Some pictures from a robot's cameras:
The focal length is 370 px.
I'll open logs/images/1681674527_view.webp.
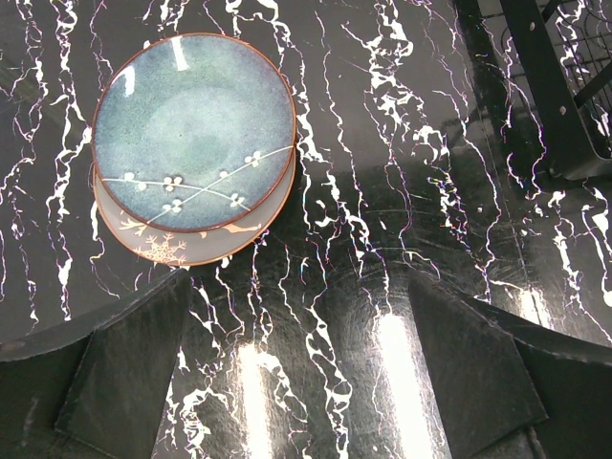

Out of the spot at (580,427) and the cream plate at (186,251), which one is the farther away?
the cream plate at (186,251)
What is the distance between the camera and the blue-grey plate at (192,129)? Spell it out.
sixteen inches
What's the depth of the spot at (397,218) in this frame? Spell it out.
fifteen inches
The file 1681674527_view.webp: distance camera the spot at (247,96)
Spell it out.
fifteen inches
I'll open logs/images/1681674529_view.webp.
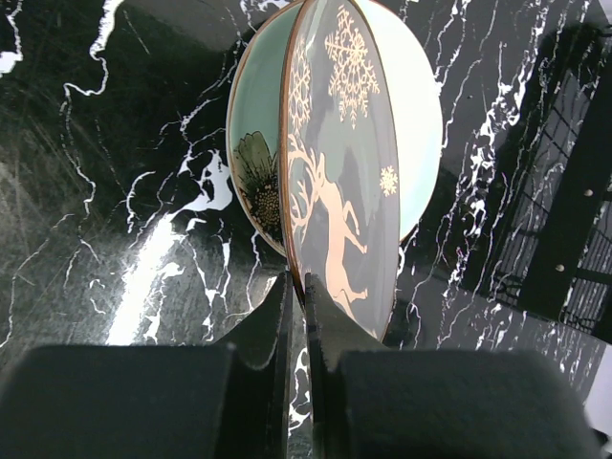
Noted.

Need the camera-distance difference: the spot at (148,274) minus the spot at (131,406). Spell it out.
eight inches
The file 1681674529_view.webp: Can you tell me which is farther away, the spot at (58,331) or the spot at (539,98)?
the spot at (539,98)
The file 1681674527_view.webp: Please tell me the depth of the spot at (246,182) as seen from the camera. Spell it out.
fifteen inches
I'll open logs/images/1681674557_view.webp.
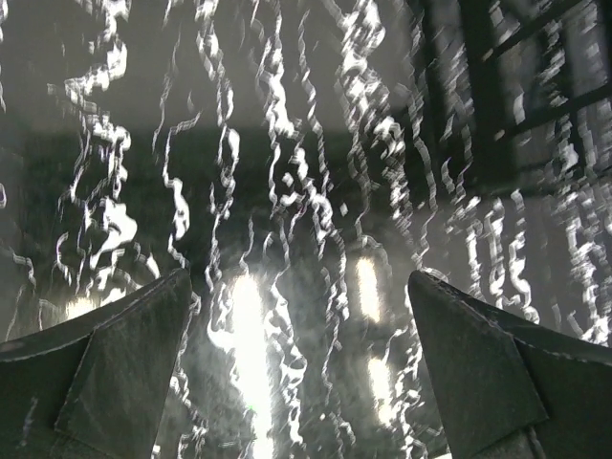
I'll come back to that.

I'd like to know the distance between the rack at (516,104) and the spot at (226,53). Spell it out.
thirteen inches
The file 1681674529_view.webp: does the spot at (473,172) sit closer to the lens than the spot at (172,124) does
no
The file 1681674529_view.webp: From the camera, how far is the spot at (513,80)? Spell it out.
sixteen inches
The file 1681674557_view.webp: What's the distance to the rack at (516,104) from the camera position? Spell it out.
sixteen inches
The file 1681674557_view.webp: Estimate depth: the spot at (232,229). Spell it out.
fourteen inches
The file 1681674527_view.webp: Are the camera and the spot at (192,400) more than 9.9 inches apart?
yes
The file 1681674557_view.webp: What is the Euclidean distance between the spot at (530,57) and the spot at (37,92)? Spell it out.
twenty-four inches
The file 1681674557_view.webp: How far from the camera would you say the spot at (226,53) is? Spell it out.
fifteen inches
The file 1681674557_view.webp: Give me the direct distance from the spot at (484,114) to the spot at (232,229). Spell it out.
thirteen inches
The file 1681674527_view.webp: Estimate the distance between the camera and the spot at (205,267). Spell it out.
fifteen inches
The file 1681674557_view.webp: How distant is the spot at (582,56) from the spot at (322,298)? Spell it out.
twenty-three inches
